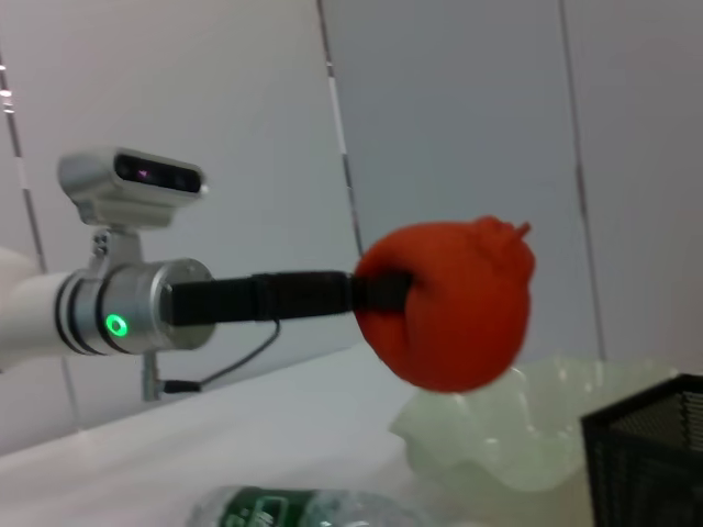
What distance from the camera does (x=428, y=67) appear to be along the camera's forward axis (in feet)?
2.406

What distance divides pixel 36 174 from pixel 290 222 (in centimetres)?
31.0

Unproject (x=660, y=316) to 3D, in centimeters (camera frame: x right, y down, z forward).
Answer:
(24.6, 4.2, 54.7)

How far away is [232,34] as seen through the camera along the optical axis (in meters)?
0.854

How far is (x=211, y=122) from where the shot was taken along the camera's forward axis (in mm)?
850

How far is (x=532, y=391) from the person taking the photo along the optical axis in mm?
540

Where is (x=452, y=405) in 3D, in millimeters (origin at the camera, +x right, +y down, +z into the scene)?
(73, 111, 524)

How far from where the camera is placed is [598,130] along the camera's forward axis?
0.561 m

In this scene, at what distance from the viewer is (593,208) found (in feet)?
1.908

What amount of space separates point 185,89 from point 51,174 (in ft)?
0.619

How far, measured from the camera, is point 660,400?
1.050 ft

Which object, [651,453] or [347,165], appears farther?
[347,165]

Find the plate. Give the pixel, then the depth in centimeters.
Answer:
[516, 440], 52.0 centimeters

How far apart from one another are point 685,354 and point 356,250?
49.7 centimetres

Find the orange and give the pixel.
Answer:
(450, 302)

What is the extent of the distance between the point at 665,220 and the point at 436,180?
0.289 m

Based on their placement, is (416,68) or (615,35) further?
(416,68)

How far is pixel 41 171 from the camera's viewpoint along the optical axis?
0.773 metres

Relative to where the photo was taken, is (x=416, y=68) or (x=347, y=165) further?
(x=347, y=165)
